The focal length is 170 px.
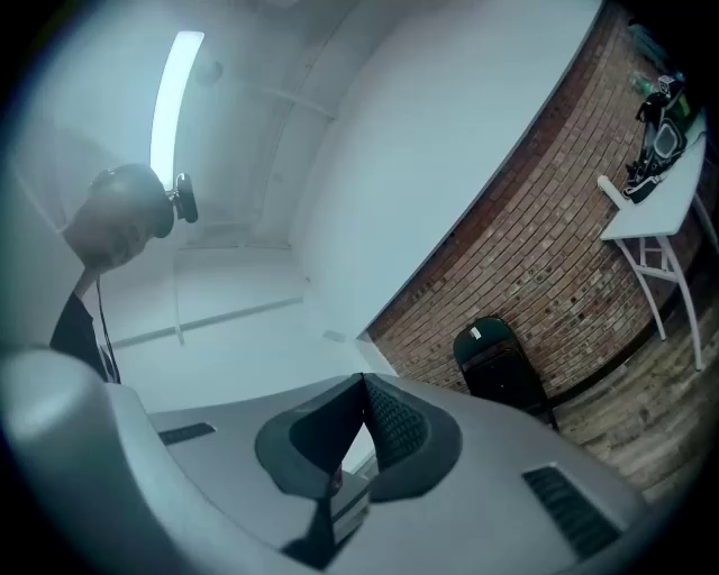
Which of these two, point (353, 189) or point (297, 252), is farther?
point (297, 252)

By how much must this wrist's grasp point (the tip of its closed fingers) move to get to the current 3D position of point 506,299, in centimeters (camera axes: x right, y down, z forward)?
(85.9, -0.2, 73.1)

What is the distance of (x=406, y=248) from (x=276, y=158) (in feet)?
5.289

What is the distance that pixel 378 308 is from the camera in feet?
4.512

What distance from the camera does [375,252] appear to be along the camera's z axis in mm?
1281

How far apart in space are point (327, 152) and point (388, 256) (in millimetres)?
1305

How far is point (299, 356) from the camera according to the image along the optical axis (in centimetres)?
139.2

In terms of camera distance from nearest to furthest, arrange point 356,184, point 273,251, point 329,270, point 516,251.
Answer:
point 516,251
point 356,184
point 329,270
point 273,251

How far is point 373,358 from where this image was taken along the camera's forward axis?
5.207ft

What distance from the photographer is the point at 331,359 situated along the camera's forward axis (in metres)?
1.500

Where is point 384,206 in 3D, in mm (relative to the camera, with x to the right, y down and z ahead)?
(155, -612, 1144)

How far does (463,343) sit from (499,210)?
2.826 ft

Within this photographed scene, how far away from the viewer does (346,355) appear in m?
1.584

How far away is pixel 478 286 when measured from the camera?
95.1 cm

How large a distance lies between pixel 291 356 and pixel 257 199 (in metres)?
1.721

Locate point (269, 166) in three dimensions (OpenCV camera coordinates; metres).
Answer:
(-0.975, -1.286, 1.393)

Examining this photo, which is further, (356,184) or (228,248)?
(228,248)

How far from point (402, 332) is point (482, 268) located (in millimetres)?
816

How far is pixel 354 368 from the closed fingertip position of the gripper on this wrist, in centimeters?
156.2

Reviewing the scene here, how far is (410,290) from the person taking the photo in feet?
4.268

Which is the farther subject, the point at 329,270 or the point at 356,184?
the point at 329,270

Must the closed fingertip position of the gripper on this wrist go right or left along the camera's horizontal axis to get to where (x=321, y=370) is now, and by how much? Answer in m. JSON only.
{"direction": "left", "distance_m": 0.359}

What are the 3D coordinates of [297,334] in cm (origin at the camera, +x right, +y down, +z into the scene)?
(-62.9, 41.3, 152.8)

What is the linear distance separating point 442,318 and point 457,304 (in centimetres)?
15.8

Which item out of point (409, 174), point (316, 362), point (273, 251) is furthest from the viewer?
point (273, 251)

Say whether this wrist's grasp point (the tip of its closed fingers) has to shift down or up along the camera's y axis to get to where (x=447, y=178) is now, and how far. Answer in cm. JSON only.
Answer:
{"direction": "up", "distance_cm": 70.3}

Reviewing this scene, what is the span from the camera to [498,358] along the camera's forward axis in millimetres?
813
